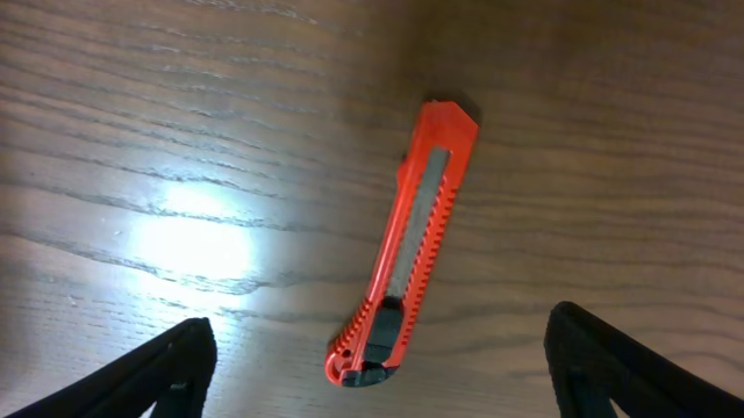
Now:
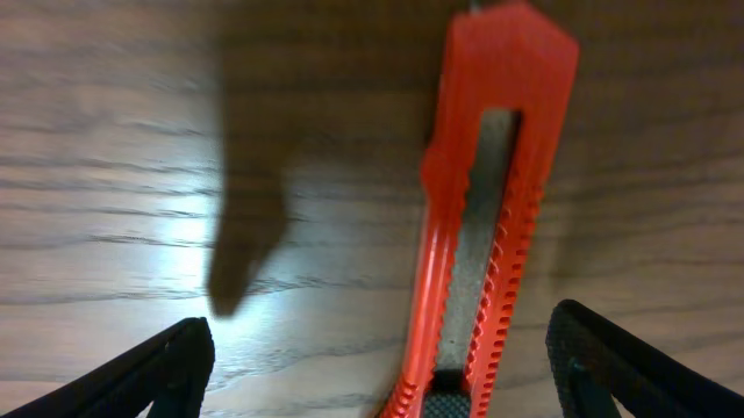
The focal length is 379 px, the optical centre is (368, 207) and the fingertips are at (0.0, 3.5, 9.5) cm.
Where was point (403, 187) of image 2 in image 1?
[386, 180]
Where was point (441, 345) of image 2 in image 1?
[391, 279]
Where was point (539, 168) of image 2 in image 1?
[455, 181]
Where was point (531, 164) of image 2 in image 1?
[451, 178]
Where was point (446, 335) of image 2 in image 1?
[395, 273]
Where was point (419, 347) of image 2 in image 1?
[378, 278]
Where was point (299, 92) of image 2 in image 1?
[344, 122]
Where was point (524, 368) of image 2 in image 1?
[439, 310]
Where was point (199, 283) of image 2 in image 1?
[255, 218]
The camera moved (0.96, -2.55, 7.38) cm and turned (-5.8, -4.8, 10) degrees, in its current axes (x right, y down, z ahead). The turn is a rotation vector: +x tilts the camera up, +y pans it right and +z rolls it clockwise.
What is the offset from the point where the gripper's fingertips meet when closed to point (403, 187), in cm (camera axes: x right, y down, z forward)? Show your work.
Same point in image 1: (386, 180)
Lens distortion: small
Without the rotation = (386, 180) rotated by (5.8, 4.8, -10) degrees = (410, 135)
Parallax in y = 135 - 187 = -52 px
Pixels from centre = 135 - 207 = -72 px
Depth = (focal length * move down - pixels from centre * move ahead) / parallax = (379 * (-2.55) - (-72) * 7.38) / (-52) = (-966.45 - (-531.36)) / (-52) = -435.09 / (-52) = 8.4 cm
Right of the camera = (x - centre x) * depth / focal length = (403 - 368) * 8.4 / 379 = 0.8 cm
Down from the camera = (y - centre y) * depth / focal length = (187 - 207) * 8.4 / 379 = -0.4 cm
From the fingertips = (right, down, depth) - fingertips = (0.8, -0.4, 8.4) - (0.0, 3.5, 9.5) = (0.8, -3.9, -1.1) cm
Between the fingers? no
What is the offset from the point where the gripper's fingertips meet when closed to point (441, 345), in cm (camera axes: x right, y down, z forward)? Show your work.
Same point in image 1: (391, 279)
Lens distortion: small
Without the rotation = (391, 279) rotated by (5.8, 4.8, -10) degrees = (431, 233)
Parallax in y = 233 - 345 = -112 px
Pixels from centre = 233 - 207 = 26 px
Depth = (focal length * move down - pixels from centre * move ahead) / parallax = (379 * (-2.55) - 26 * 7.38) / (-112) = (-966.45 - 191.88) / (-112) = -1158.33 / (-112) = 10.3 cm
Right of the camera = (x - centre x) * depth / focal length = (441 - 368) * 10.3 / 379 = 2.0 cm
Down from the camera = (y - centre y) * depth / focal length = (345 - 207) * 10.3 / 379 = 3.8 cm
From the fingertips = (right, down, depth) - fingertips = (2.0, 3.8, 10.3) - (0.0, 3.5, 9.5) = (2.0, 0.3, 0.8) cm
Between the fingers? maybe
